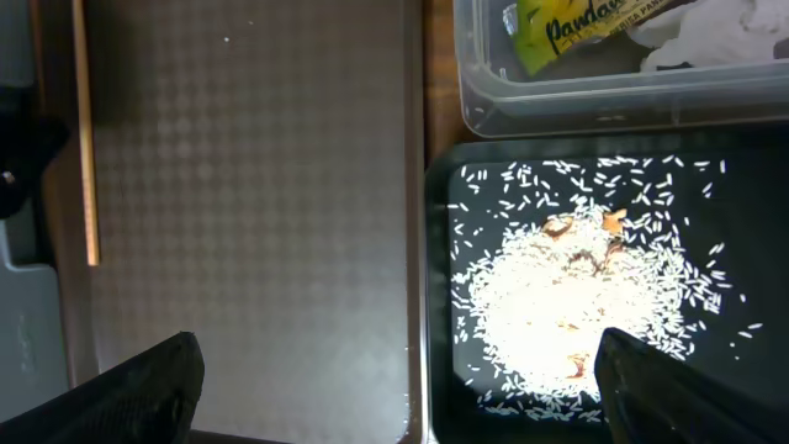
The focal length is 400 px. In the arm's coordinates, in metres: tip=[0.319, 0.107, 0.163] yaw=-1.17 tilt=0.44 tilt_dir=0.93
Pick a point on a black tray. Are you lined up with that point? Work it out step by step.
Black tray: pixel (748, 197)
Spot straight below the gripper: (453, 259)
Error right in the image ≈ 0.163 m
Error up in the image ≈ 0.042 m
Image right, in the arm's axes = (cos(yaw), sin(yaw)) = (cos(-1.17), sin(-1.17)) = (0.390, -0.921)
Image up, in the arm's axes = (-sin(yaw), cos(yaw)) = (0.921, 0.390)
Move = error right * image right + error up * image up = 0.163 * (0.390, -0.921) + 0.042 * (0.921, 0.390) = (0.102, -0.134) m
New position = tip + move = (0.319, 0.107) + (0.102, -0.134) = (0.421, -0.027) m
Distance to move = sqrt(0.102^2 + (-0.134)^2) = 0.168 m
Lined up (within 0.02 m)? 0.168 >= 0.02, so no
